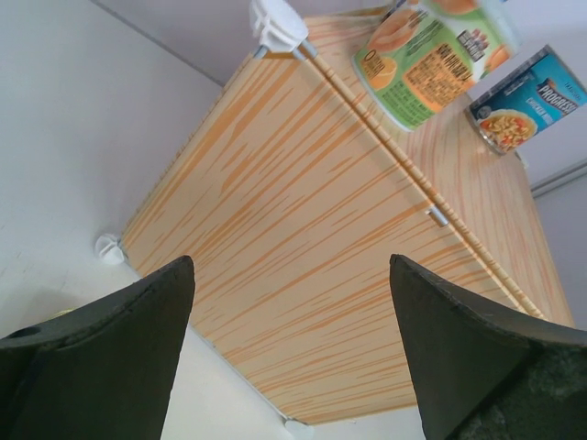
Q1. Distance from the end of the fingers to the orange-green can at pixel (x=433, y=48), please. Use cm. Just the number.
A1. 16.9

Q2. In this image, is the small can at pixel (x=541, y=92) less than 30 cm from the tips of the fingers? (yes/no)
A2. No.

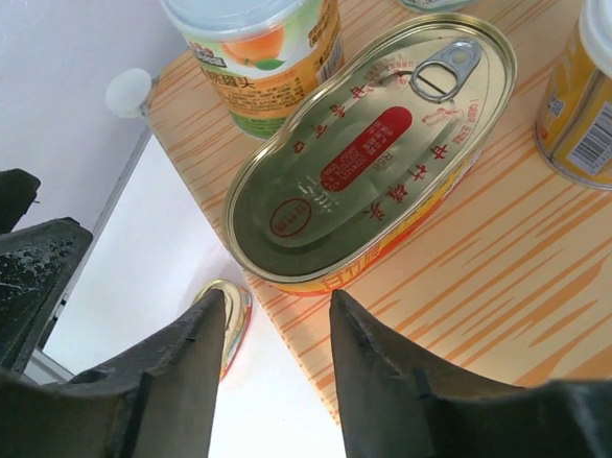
Q3. Distance from the end of the fingers to the tin at pixel (x=367, y=159), please. Use cm. Just the number.
A3. 7.3

